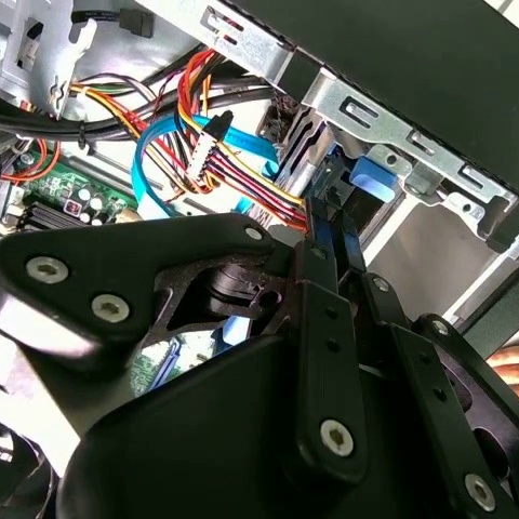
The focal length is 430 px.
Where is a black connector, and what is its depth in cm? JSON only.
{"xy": [135, 21], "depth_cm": 25.9}
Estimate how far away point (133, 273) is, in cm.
8.1
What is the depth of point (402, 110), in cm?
12.9
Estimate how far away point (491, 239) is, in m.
0.157
